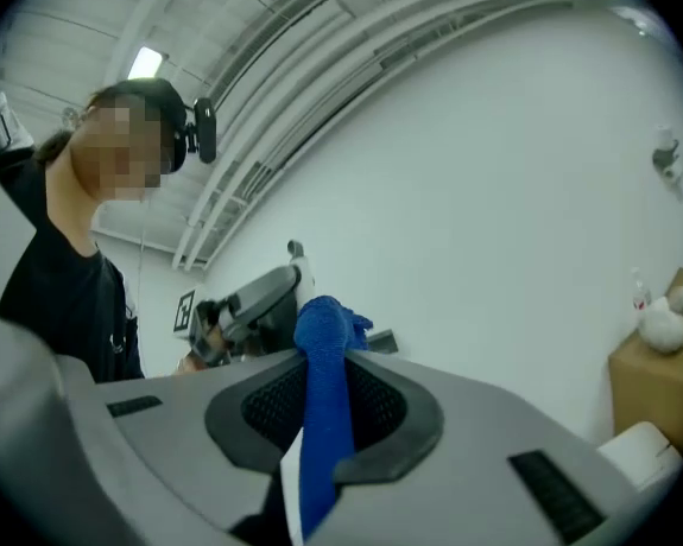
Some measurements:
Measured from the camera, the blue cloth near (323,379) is 3.7 inches away.
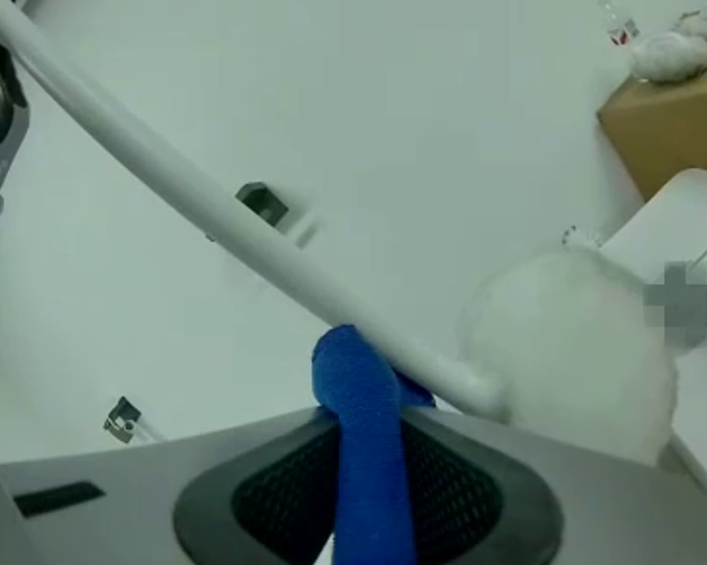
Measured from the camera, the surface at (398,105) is 23.8 inches away.
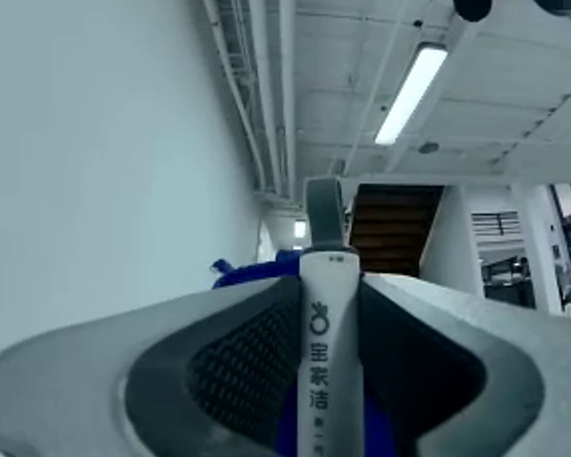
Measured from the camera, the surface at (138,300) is 49.0 inches away.
